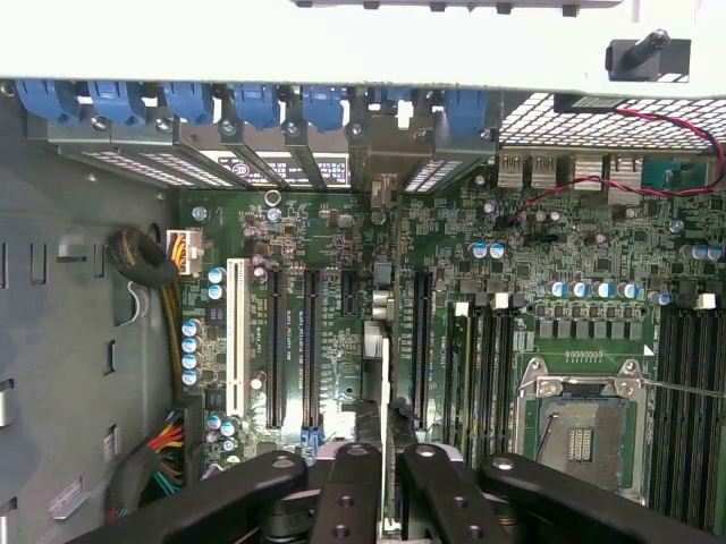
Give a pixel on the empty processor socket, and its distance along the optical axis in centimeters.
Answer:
(583, 424), 25.7 centimeters

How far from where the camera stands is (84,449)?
6.96 inches

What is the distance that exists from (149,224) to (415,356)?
15.9 centimetres

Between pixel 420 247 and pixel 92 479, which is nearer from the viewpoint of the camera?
pixel 92 479

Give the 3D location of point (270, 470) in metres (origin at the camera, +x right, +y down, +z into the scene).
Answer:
(-0.020, 0.042, 0.096)

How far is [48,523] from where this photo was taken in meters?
0.156

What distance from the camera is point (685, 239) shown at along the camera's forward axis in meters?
0.254

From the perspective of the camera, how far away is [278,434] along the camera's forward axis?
0.256 metres

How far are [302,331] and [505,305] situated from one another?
112 mm

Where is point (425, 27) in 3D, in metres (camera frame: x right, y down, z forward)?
(0.014, -0.056, 0.099)

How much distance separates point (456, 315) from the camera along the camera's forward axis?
0.237m

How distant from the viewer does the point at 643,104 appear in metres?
0.136

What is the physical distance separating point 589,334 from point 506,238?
0.073 m

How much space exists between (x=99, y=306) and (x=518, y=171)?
0.210 m

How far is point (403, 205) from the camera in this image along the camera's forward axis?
25.1 cm

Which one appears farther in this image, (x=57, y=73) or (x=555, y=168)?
(x=555, y=168)

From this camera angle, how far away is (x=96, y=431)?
186mm

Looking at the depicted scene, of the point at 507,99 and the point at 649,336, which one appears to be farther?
the point at 649,336

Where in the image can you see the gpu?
[379,360]
